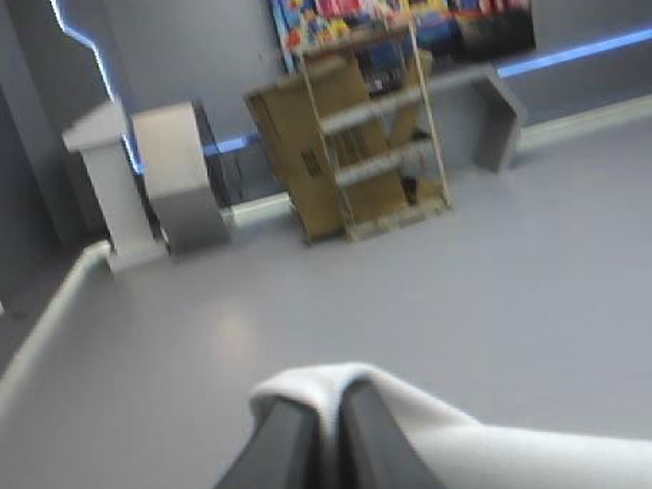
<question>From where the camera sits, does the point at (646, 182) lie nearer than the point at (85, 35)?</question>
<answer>Yes</answer>
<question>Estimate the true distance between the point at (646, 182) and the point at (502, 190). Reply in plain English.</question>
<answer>Straight line: 0.84 m.</answer>
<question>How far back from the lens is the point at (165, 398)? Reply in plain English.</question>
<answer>Maybe 2.99 m.</answer>
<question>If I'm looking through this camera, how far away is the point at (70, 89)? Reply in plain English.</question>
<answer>Approximately 5.39 m.</answer>
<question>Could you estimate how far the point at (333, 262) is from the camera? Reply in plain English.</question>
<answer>Looks like 3.98 m.</answer>
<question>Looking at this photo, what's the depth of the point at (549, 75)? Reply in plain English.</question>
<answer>It's about 5.36 m away.</answer>
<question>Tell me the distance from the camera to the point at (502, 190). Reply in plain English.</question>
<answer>Depth: 4.44 m.</answer>
